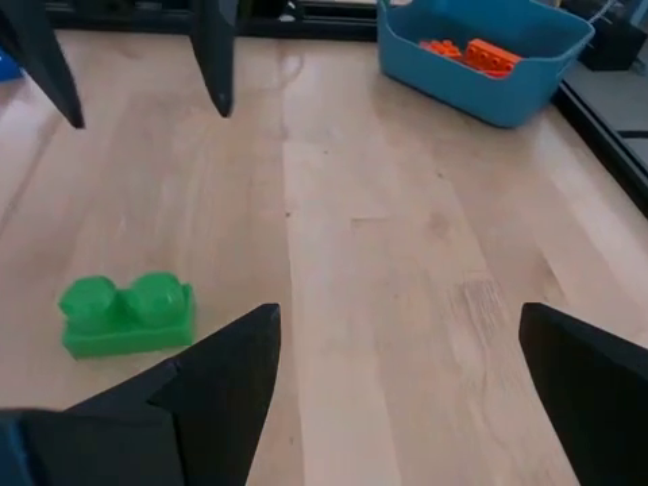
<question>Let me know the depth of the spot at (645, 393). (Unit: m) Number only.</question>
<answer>0.061</answer>
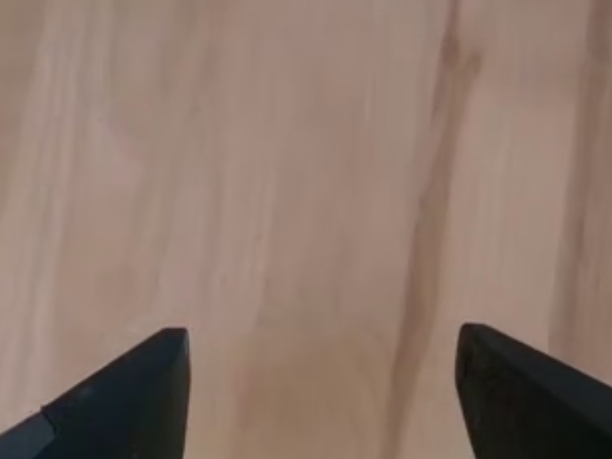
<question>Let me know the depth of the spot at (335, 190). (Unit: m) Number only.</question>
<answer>0.218</answer>
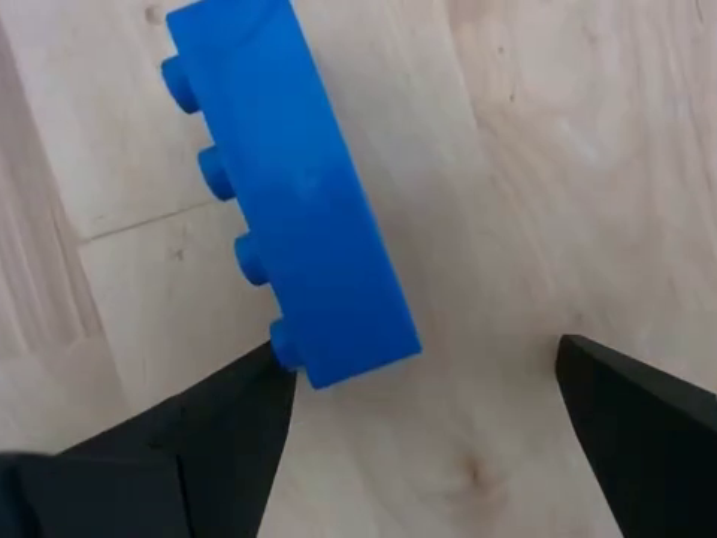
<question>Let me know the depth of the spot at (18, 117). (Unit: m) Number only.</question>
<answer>0.108</answer>
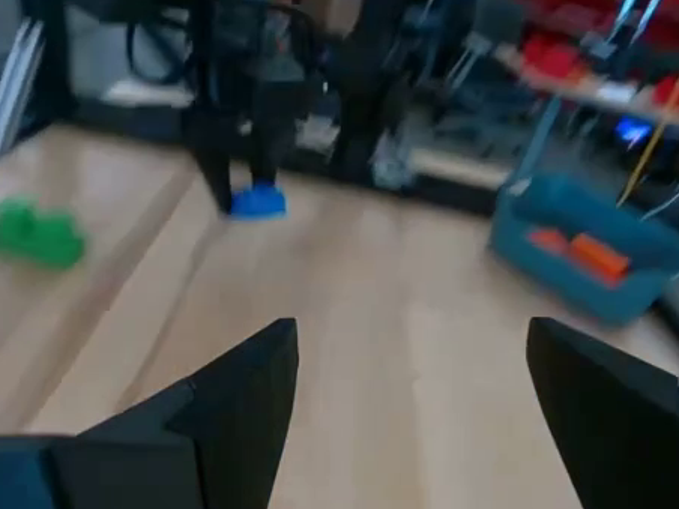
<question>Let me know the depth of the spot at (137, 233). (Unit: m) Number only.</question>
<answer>0.452</answer>
